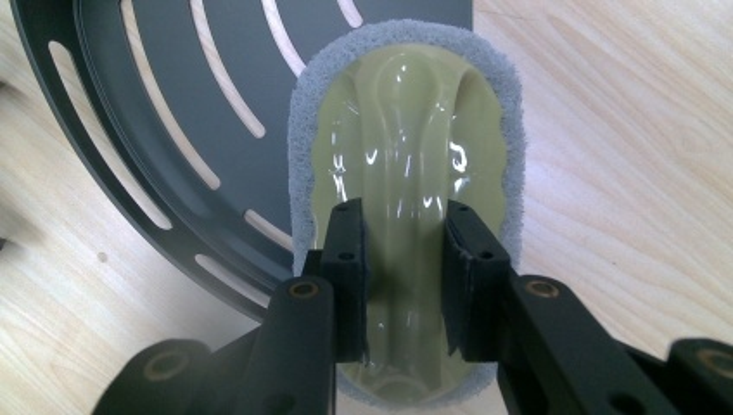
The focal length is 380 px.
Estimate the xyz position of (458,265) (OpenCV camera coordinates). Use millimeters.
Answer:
(20, 13, 82)

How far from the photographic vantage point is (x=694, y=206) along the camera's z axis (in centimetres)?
20.6

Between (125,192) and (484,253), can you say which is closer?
(484,253)

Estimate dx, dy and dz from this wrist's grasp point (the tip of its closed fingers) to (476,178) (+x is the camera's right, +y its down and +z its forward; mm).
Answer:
(28, -16, 14)

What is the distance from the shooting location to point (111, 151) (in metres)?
0.223

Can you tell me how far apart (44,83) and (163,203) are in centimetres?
7.8

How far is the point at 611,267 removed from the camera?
0.213 metres

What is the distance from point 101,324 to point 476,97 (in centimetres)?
25.9

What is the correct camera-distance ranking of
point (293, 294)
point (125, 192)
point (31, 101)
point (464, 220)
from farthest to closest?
point (31, 101) → point (125, 192) → point (464, 220) → point (293, 294)

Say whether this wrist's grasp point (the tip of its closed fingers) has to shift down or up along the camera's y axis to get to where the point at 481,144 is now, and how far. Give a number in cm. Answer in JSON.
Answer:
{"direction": "up", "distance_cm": 2.7}

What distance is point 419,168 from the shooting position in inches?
3.64

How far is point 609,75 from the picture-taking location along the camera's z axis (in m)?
0.200

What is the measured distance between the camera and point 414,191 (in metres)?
0.093

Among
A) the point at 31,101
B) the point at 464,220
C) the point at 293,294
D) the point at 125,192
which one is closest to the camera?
the point at 293,294

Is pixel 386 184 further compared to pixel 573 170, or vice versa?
pixel 573 170

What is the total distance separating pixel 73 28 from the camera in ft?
0.674

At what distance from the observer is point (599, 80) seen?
7.89 inches

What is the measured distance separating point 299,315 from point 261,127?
0.557ft

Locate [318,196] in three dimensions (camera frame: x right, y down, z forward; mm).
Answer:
(-16, -4, 132)

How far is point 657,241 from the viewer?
21.0 centimetres

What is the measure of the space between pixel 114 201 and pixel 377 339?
0.516ft

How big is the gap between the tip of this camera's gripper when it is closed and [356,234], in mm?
29

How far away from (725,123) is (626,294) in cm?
10.5

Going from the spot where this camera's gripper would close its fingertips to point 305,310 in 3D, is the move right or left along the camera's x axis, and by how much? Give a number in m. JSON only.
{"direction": "left", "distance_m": 0.019}

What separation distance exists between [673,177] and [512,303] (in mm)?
197

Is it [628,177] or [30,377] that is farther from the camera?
[30,377]

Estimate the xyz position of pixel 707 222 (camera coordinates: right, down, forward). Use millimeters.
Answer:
(189, 8, 207)
